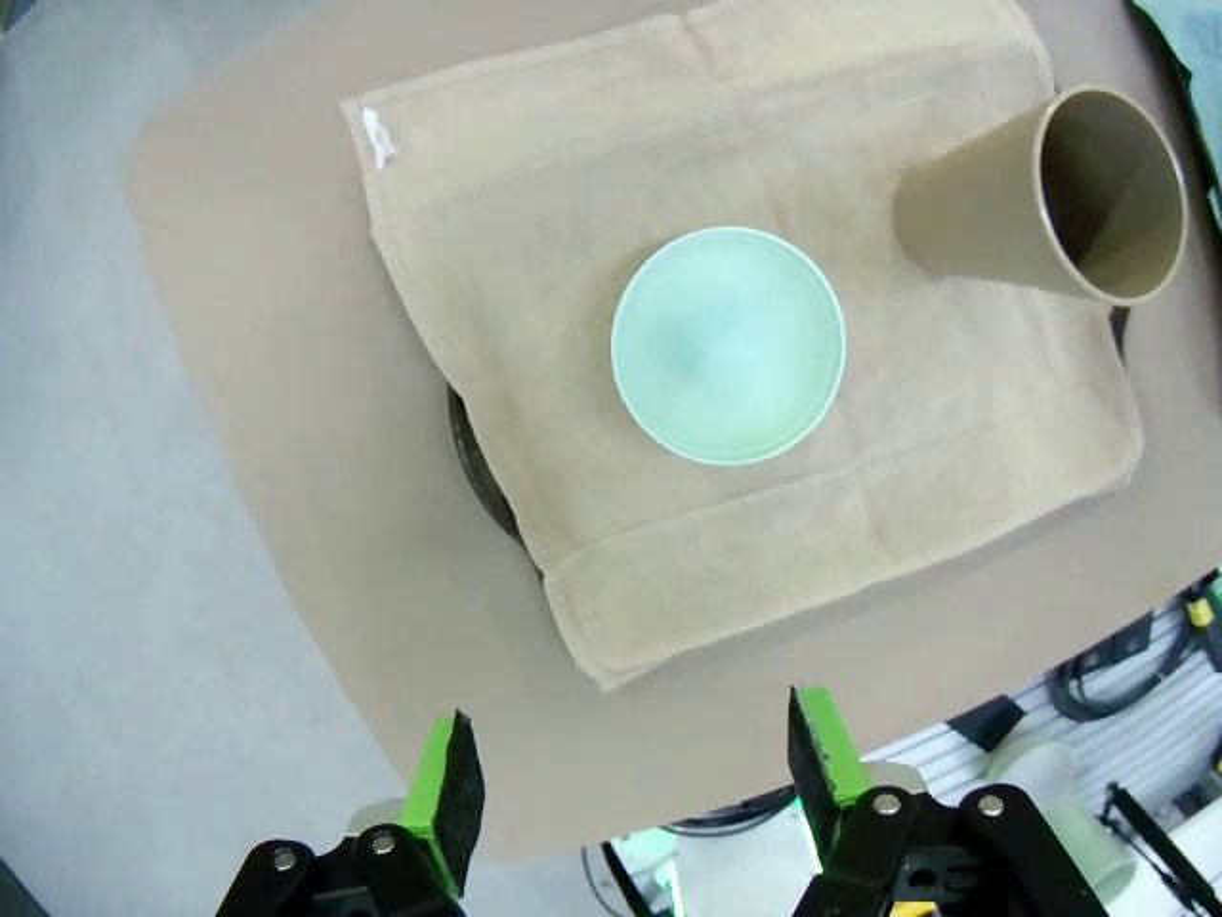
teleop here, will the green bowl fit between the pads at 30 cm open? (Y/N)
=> Y
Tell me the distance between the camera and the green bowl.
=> 35.7 cm
